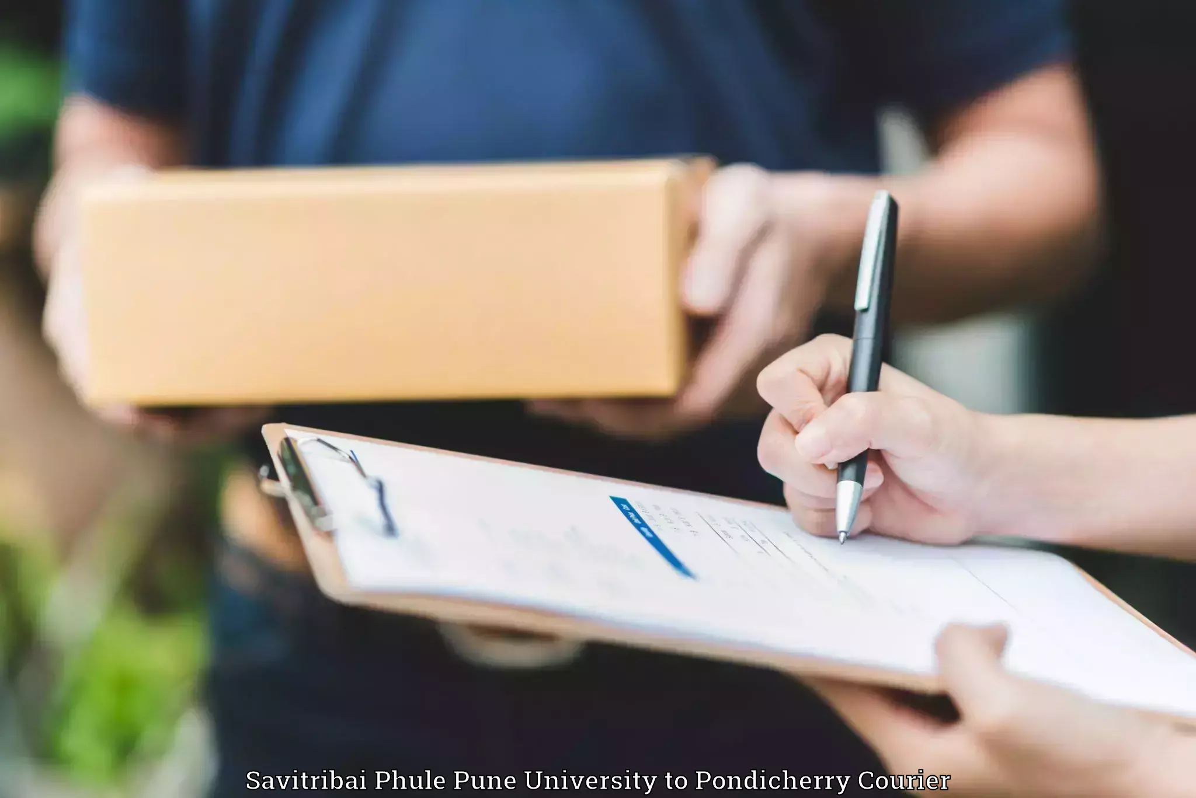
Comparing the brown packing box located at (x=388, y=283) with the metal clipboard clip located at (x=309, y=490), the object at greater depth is the brown packing box.
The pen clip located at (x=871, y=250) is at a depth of 468 mm.
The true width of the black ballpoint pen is 13 mm.
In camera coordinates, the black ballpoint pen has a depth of 446 mm.
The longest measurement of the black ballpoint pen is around 137 mm.
